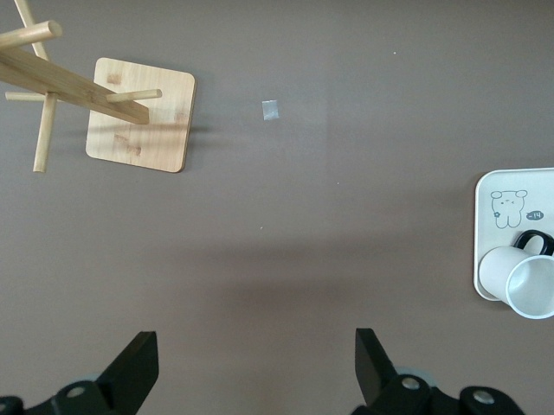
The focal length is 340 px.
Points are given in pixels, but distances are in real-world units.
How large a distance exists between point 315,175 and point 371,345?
0.436m

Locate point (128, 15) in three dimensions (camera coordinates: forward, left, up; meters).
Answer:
(0.532, 0.242, 0.313)

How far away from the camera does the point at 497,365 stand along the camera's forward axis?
579 millimetres

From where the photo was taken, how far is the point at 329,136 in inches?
21.45

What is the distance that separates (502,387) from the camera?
582mm

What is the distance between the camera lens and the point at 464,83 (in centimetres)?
53.3

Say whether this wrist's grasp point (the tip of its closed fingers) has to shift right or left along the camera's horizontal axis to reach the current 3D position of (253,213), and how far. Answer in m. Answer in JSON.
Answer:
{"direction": "left", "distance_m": 0.034}

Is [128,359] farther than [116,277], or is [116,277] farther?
[116,277]

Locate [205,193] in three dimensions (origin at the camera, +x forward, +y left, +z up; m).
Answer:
(0.558, 0.123, 0.030)

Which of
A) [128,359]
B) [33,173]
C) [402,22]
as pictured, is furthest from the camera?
[33,173]

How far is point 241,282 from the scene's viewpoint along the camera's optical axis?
1.876ft

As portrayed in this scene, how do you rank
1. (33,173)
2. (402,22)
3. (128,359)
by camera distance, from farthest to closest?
(33,173) → (402,22) → (128,359)

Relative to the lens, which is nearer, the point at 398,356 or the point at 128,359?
the point at 128,359

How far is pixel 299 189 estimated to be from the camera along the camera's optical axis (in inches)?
21.82

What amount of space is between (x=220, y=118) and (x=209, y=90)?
0.047 metres

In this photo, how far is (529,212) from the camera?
1.804 ft

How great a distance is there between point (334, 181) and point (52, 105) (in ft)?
1.279

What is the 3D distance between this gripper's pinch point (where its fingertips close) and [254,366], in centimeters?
47.3

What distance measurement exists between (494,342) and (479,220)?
0.712 ft

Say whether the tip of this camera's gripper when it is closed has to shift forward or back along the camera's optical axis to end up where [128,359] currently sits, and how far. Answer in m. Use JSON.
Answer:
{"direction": "back", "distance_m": 0.041}

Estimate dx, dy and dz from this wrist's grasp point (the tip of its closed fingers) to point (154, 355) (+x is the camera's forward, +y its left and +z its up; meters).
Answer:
(-0.018, 0.045, -0.001)

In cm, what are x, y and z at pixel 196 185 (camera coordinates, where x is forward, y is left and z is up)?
(55.7, 13.7, 4.3)

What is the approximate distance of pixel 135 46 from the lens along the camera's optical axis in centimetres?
53.6

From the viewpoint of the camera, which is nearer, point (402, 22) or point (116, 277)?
point (402, 22)

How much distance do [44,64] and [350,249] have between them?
1.523 feet

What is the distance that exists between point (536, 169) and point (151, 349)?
0.629 metres

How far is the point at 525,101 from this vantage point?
53.4 cm
